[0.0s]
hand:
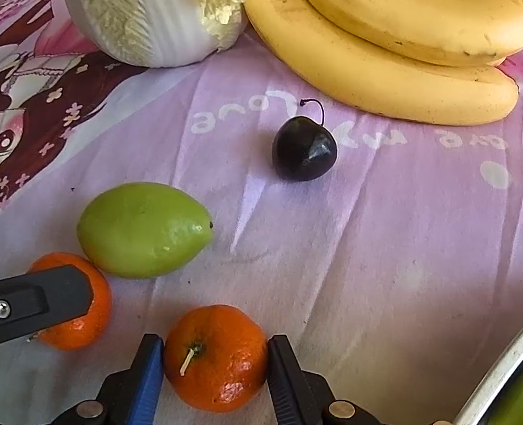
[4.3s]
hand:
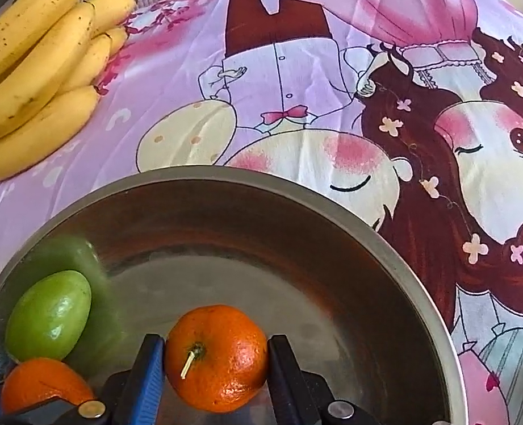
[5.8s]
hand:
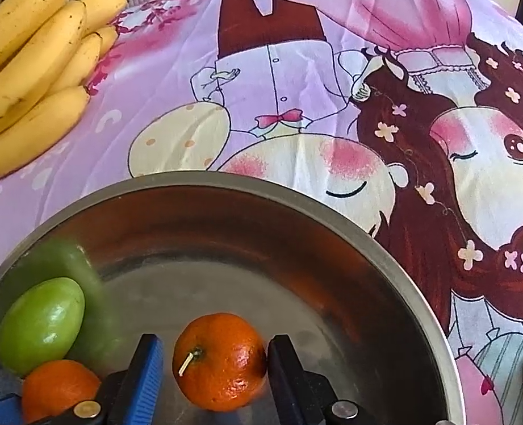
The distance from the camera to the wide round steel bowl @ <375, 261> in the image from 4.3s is one hundred nineteen millimetres.
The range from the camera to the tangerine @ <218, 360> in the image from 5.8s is one hundred seven millimetres.
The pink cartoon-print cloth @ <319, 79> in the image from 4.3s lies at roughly two hundred ten millimetres from the camera.
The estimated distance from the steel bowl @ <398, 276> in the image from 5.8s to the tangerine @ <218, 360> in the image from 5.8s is sixty-nine millimetres.
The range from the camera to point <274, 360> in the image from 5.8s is one hundred seven millimetres.
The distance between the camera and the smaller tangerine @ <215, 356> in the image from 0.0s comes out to one hundred two millimetres.
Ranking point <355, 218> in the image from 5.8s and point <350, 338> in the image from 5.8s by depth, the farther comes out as point <355, 218> in the image from 5.8s.
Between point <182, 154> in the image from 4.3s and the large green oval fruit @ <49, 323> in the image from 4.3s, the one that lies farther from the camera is point <182, 154> in the image from 4.3s.
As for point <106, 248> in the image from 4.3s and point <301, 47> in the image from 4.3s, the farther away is point <301, 47> in the image from 4.3s.
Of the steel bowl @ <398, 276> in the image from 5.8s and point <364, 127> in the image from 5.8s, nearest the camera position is the steel bowl @ <398, 276> in the image from 5.8s.
